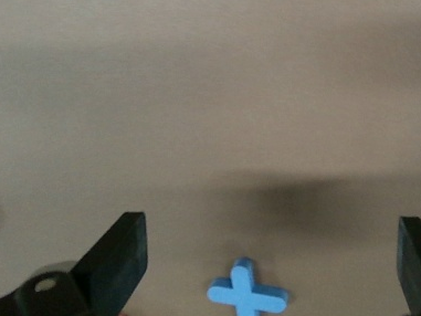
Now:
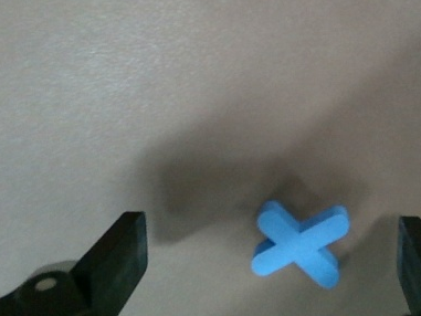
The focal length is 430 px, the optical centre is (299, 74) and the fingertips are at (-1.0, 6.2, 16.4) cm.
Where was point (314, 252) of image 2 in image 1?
[252, 310]
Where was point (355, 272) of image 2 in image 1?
out of view
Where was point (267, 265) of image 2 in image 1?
[218, 296]
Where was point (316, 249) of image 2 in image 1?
[255, 309]
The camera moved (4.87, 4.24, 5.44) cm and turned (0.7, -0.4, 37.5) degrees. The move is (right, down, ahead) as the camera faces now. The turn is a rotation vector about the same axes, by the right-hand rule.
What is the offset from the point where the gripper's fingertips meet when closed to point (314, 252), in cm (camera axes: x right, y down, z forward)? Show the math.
Same point in image 1: (252, 310)
Lens distortion: small
With the camera's turn undone = (252, 310) rotated by (-0.7, 0.4, -37.5) degrees = (411, 295)
Shift in x = 411 - 314 = 97 px
Pixels from centre = 411 - 299 = 112 px
Depth = (focal length × move right - pixels from centre × move ahead) / shift = (430 × 4.87 - 112 × 5.44) / 97 = (2094.1 - 609.28) / 97 = 1484.82 / 97 = 15.3 cm
Right of the camera = (x - centre x) × depth / focal length = (314 - 299) × 15.3 / 430 = 0.5 cm
Down from the camera = (y - centre y) × depth / focal length = (252 - 74) × 15.3 / 430 = 6.3 cm
From the fingertips = (right, down, depth) - fingertips = (0.5, 6.3, 15.3) - (-1.0, 6.2, 16.4) = (1.5, 0.1, -1.1) cm
Between the fingers? yes
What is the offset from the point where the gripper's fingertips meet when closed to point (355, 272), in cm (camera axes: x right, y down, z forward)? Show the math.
Same point in image 1: out of view, so can't triangulate
Depth by eye ≈ 16.1 cm
Right of the camera = (x - centre x) × depth / focal length = (355 - 299) × 16.1 / 430 = 2.1 cm
Down from the camera = (y - centre y) × depth / focal length = (272 - 74) × 16.1 / 430 = 7.4 cm
From the fingertips = (right, down, depth) - fingertips = (2.1, 7.4, 16.1) - (-1.0, 6.2, 16.4) = (3.1, 1.2, -0.3) cm
Between the fingers? maybe
